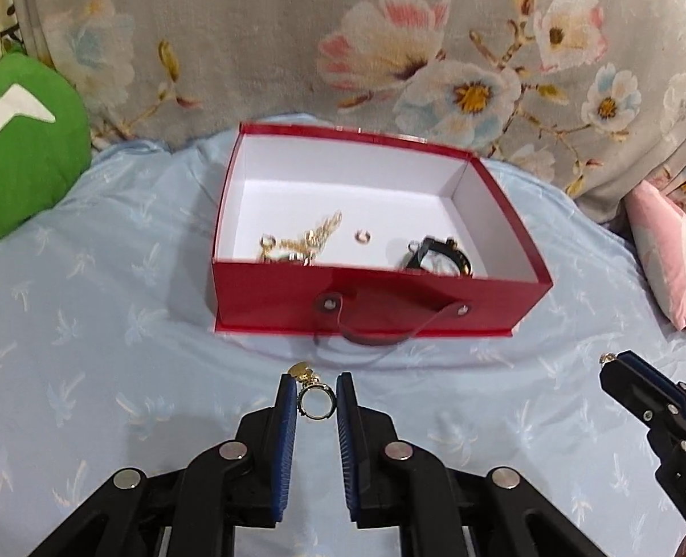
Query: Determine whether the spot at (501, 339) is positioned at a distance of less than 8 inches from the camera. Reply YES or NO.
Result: NO.
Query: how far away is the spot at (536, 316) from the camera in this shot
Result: About 41.5 centimeters.
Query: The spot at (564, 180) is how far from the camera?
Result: About 63.5 centimeters.
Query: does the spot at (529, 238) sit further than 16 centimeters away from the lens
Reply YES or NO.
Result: YES.
